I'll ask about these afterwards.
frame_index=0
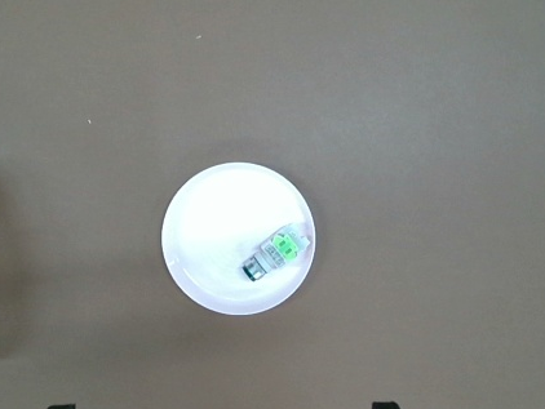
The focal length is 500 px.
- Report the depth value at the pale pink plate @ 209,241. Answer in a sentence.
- It's roughly 0.609 m from the lens.
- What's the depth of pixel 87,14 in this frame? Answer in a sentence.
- It's about 0.603 m away.
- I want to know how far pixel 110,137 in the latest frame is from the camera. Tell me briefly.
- Estimated at 0.609 m.
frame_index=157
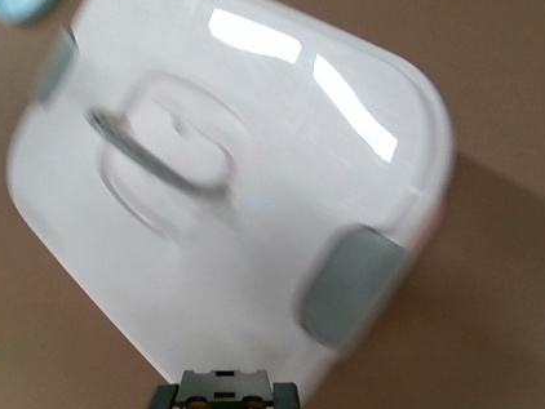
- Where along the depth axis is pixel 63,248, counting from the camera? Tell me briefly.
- Looks like 0.375 m.
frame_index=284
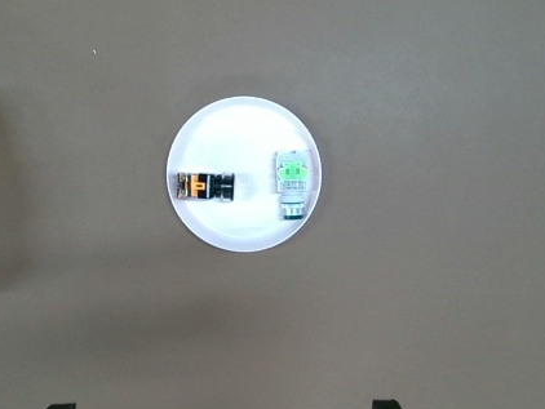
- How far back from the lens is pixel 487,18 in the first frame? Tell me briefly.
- Maybe 0.605 m.
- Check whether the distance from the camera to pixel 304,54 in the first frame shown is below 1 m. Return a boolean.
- True
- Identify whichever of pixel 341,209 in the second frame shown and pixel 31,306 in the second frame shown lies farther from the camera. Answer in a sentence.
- Pixel 31,306 in the second frame shown sits farther back.
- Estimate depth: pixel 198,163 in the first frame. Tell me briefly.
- Approximately 0.611 m.
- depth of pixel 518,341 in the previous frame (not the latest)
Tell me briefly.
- Roughly 0.352 m.
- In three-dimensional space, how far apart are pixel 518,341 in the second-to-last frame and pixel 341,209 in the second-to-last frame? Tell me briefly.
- About 0.185 m apart.
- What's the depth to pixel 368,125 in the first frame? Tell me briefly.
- 0.610 m or so.
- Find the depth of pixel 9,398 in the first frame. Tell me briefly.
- About 0.623 m.
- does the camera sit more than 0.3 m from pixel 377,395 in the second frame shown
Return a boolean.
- True
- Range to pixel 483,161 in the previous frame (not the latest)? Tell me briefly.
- Around 0.388 m.
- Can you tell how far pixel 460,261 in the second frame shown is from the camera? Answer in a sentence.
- It's 0.381 m away.
